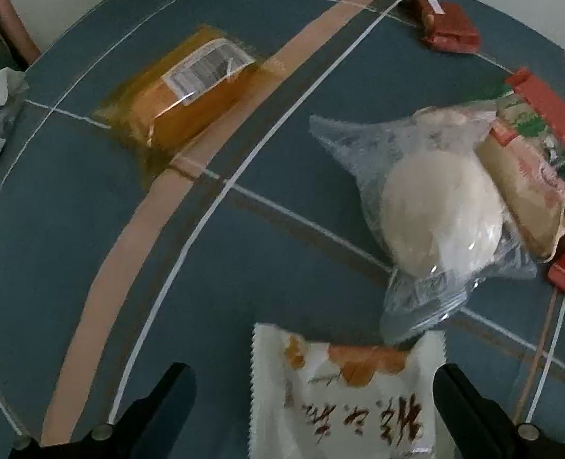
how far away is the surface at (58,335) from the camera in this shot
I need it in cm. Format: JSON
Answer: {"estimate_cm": 14.4}
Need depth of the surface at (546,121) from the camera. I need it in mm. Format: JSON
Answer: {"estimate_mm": 163}
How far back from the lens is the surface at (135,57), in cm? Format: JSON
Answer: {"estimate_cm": 23.9}
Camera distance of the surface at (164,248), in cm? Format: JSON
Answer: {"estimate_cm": 15.7}
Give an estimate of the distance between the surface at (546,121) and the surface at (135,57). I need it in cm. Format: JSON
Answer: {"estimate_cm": 34.4}
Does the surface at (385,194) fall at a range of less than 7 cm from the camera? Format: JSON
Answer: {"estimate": false}
